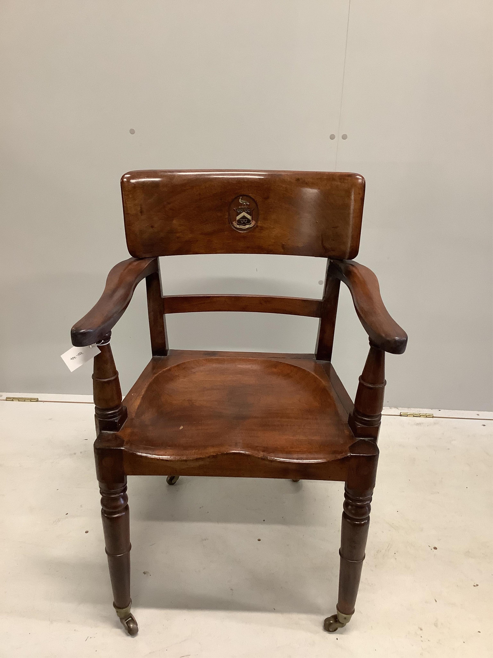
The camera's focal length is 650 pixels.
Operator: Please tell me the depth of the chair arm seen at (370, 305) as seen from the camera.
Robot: 1.26 meters.
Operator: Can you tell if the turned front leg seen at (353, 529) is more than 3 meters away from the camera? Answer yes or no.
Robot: No.
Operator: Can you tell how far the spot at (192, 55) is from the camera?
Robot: 1.84 meters.
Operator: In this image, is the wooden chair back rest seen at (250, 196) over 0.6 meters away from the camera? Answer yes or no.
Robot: Yes.
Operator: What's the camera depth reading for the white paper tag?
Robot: 1.23 meters.
